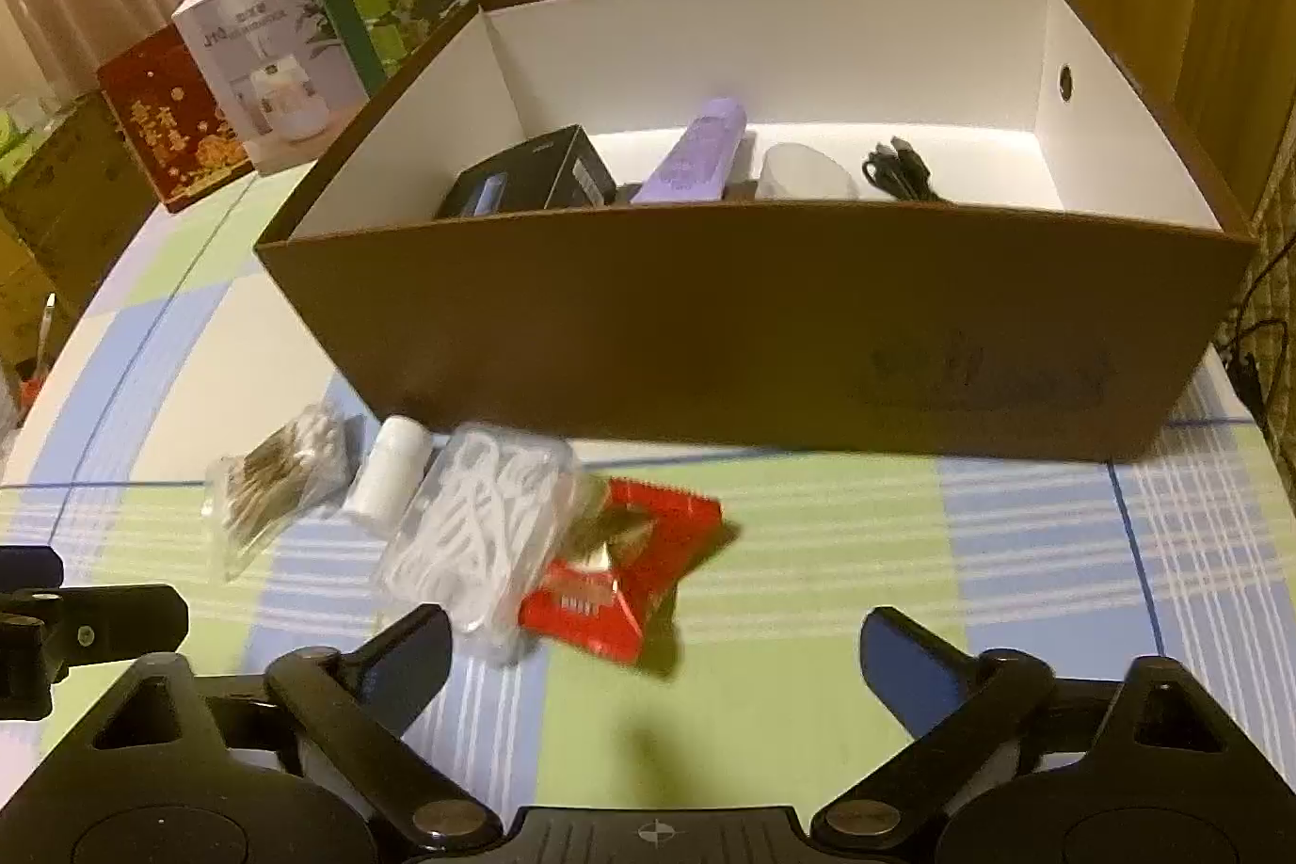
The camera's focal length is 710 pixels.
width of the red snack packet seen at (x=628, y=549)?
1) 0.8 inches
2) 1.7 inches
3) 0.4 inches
2
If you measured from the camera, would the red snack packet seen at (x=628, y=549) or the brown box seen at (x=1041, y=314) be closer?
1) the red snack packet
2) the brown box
2
